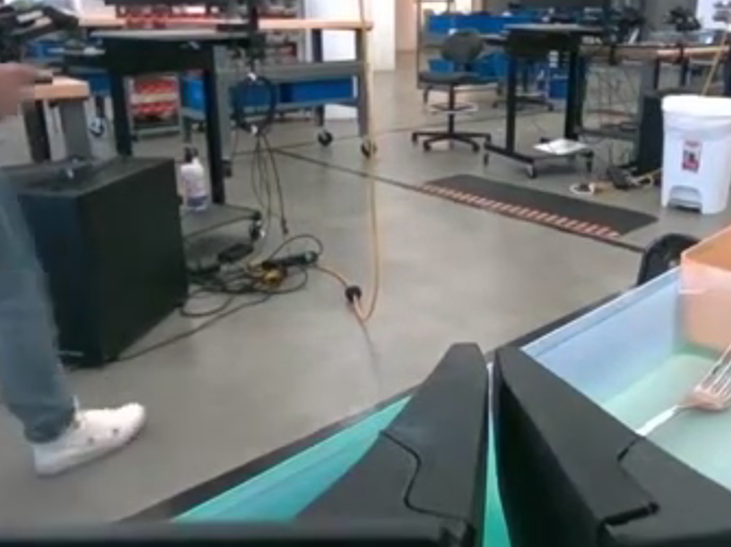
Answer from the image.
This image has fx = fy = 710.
Input: Range to the surface at [40, 49]?
Output: Approx. 2.82 meters.
Input: Tell me how far into the scene the surface at [710, 417] sits, measured from the camera.
Output: Approx. 0.43 meters.
Input: Pick the nearer of the surface at [622, 199] and the surface at [553, 341].
Output: The surface at [553, 341].
Input: From where the camera sits, does the surface at [90, 273] lie nearer than the surface at [428, 27]?
Output: Yes.
Input: What's the camera's distance to the surface at [596, 38]?
Output: Approx. 4.41 meters.
Input: Please compute the straight-line distance between the surface at [553, 341] and the surface at [710, 417].
Output: Approx. 0.12 meters.
